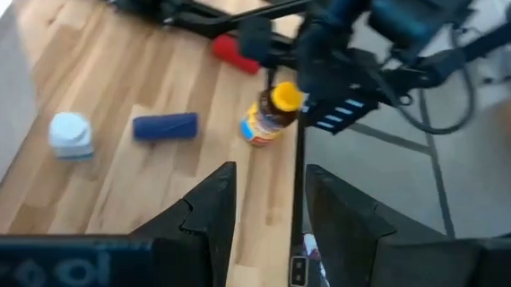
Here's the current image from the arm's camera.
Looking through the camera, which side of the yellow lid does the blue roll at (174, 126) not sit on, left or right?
right
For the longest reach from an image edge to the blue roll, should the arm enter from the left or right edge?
right
